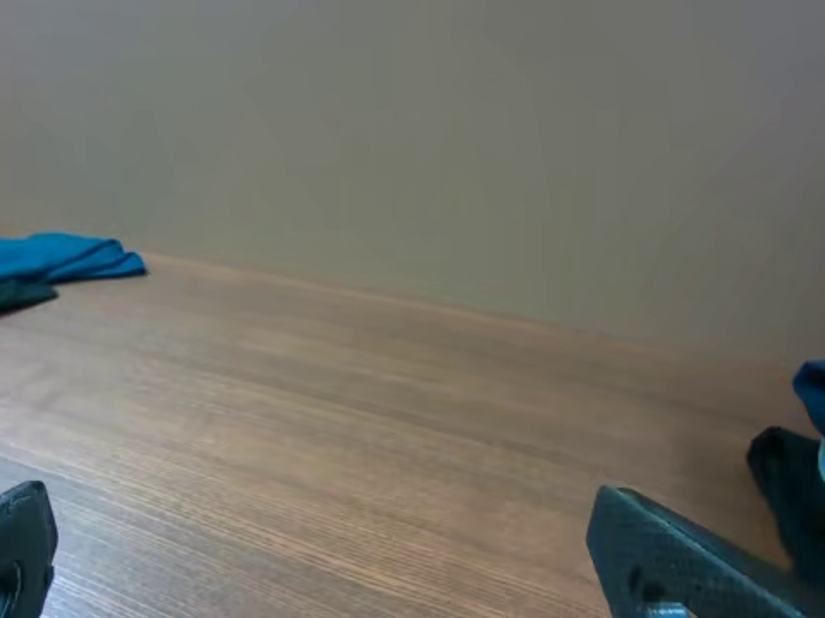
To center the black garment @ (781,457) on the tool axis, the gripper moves 30 centimeters right and 18 centimeters down.
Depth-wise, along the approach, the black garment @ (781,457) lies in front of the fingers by 23 centimeters.
